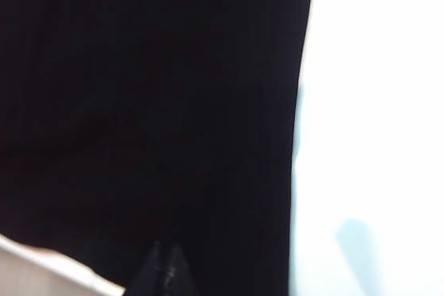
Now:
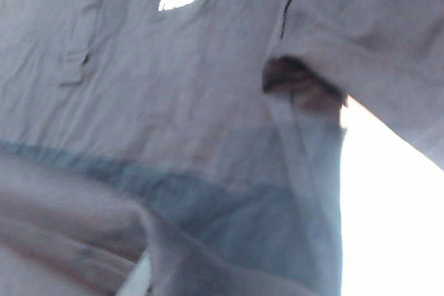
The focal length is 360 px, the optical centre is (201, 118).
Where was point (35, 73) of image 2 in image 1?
out of view
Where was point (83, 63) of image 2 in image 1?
out of view
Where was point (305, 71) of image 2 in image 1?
out of view
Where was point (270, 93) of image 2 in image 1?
out of view
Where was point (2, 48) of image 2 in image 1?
out of view
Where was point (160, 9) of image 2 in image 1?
out of view
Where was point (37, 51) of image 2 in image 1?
out of view
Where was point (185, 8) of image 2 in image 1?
out of view
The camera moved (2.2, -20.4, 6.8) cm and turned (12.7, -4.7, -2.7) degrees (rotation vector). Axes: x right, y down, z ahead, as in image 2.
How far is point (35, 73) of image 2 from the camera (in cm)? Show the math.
Same point in image 1: out of view, so can't triangulate
Depth by eye ≈ 34.8 cm
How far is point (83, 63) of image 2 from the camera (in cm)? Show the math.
Same point in image 1: out of view, so can't triangulate
Depth by eye ≈ 30.2 cm
